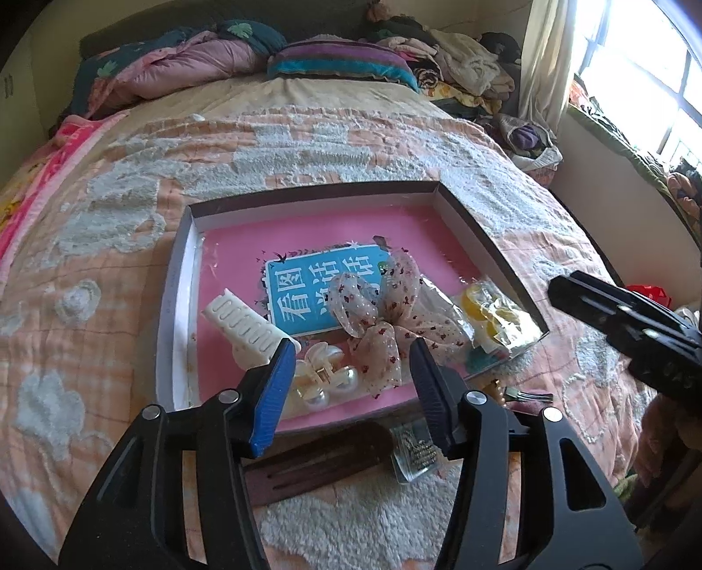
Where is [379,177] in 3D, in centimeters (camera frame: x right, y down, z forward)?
(4.2, -15.6, 37.4)

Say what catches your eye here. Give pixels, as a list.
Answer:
- window [651, 82]

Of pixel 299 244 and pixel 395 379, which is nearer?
pixel 395 379

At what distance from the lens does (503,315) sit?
7.80 inches

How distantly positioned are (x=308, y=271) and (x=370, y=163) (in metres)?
0.24

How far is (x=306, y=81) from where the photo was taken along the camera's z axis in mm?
768

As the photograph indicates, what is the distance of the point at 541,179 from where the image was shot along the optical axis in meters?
1.11

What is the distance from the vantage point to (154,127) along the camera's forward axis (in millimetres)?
430

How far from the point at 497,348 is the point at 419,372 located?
124mm

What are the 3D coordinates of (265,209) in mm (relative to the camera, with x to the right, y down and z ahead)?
(-92, -81, 276)

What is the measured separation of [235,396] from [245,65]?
1.25 meters

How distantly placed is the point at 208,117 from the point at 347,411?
0.65 m

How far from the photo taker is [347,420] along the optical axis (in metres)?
0.14

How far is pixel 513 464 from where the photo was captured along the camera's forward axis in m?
0.16

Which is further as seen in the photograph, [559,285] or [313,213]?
[313,213]

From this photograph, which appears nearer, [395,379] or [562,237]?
[395,379]

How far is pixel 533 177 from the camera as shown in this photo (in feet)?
3.67

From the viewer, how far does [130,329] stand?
0.604 feet
